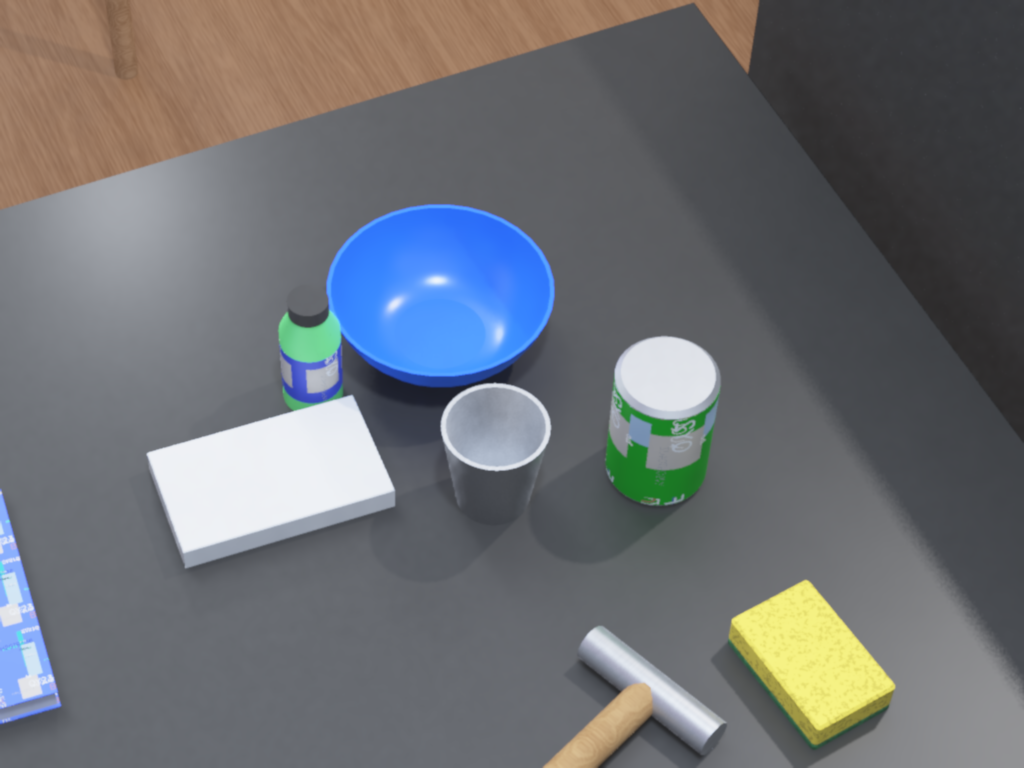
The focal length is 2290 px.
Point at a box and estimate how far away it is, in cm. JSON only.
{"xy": [270, 480], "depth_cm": 163.5}
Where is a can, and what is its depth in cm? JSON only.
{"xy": [662, 420], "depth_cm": 157.5}
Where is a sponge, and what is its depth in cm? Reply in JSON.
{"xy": [810, 664], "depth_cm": 154.3}
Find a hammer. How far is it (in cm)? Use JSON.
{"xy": [634, 705], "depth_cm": 152.4}
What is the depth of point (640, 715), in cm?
152.5
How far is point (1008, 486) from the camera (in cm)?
167.9
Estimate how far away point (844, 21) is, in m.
1.917
